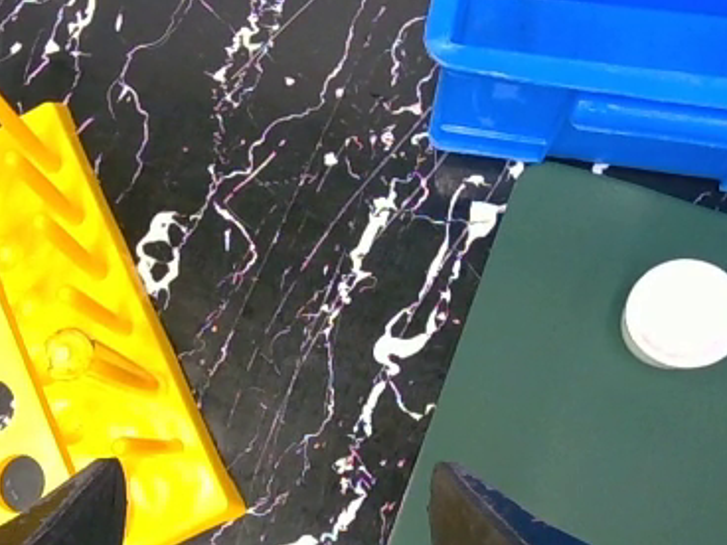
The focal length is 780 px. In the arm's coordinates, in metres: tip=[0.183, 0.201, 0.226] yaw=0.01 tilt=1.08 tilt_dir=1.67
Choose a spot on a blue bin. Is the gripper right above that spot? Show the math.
Blue bin: pixel (704, 36)
Going straight down, the gripper lands at: (363, 514)
Gap right in the picture ≈ 0.170 m
Gap up in the picture ≈ 0.220 m
Picture right, in the arm's axes = (cos(yaw), sin(yaw)) = (cos(0.01), sin(0.01)) = (1.000, 0.010)
Picture up, in the arm's axes = (-sin(yaw), cos(yaw)) = (-0.010, 1.000)
Move = gap right × picture right + gap up × picture up = 0.170 × (1.000, 0.010) + 0.220 × (-0.010, 1.000) = (0.168, 0.222) m
New position = tip + move = (0.183, 0.201) + (0.168, 0.222) = (0.351, 0.423) m
Distance to move = √(0.168² + 0.222²) = 0.278 m
Lined up (within 0.02 m)? 0.278 ≥ 0.02, so no
